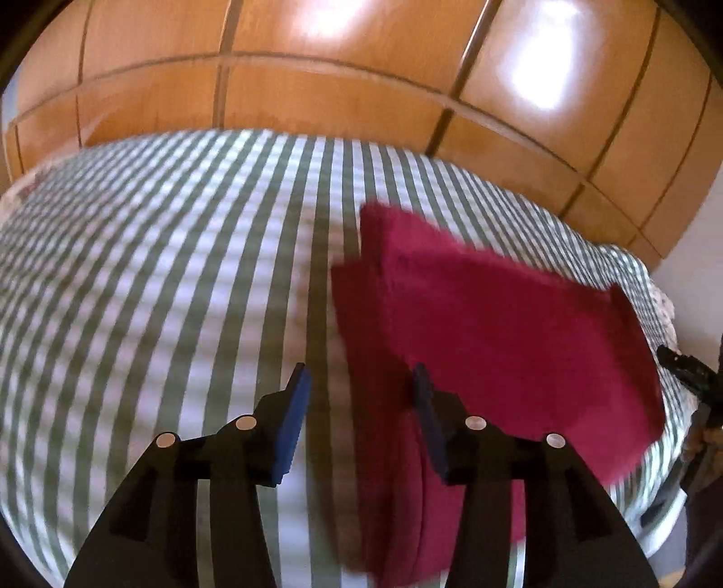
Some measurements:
please estimate depth for the point at (516,212)
Tell me briefly. The depth at the point at (516,212) is 17.6 in.
Does the point at (383,303) fall at a range of less than 5 in from the camera? Answer yes or no. no
what is distance of the point at (205,154) to the camera
Use a full sentence. In camera coordinates, the point at (205,154) has a depth of 11.6 in.
the point at (302,196) or the point at (308,434) nearer to camera
Use a full sentence. Between the point at (302,196) and the point at (308,434), the one closer to the camera is the point at (308,434).
